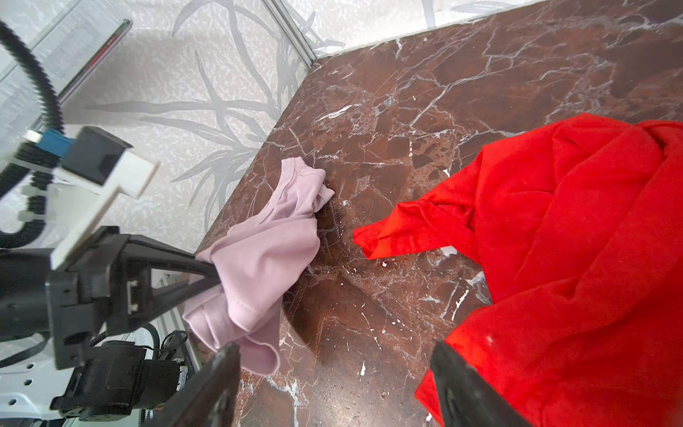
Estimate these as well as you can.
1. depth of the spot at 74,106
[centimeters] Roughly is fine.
47 centimeters
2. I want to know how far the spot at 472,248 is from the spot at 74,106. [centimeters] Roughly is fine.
73 centimeters
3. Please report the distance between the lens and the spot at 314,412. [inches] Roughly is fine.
11 inches
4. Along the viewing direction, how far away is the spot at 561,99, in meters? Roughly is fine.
0.27 meters
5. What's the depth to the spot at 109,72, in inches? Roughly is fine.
19 inches
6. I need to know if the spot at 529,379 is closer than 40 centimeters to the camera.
yes
